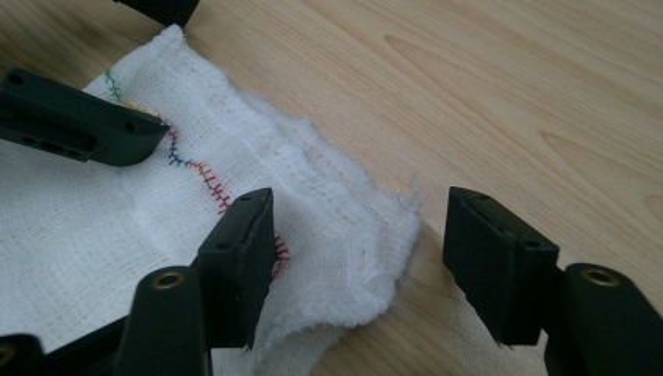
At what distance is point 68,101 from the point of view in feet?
0.319

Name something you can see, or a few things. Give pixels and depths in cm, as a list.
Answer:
- cloth (100, 235): 9.1 cm

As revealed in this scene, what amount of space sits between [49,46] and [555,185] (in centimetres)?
22.1

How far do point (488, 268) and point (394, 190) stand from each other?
52 millimetres

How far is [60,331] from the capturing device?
0.082 m

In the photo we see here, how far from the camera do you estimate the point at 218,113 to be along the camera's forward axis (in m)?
0.105

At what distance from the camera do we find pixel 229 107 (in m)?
0.106

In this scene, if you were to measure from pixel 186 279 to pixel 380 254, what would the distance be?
0.157 ft

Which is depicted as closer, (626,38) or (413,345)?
(413,345)

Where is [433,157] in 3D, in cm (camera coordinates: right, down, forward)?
(3.8, -1.1, 12.6)

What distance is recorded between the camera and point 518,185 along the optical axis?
12.1 cm

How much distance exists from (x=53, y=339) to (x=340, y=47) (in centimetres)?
13.9

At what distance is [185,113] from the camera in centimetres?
10.5

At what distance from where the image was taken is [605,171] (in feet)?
0.401

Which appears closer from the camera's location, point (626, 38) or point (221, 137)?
point (221, 137)

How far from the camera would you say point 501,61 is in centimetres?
14.5

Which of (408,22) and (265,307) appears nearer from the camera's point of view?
(265,307)

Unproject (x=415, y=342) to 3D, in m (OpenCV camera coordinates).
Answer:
(0.025, 0.046, 0.100)
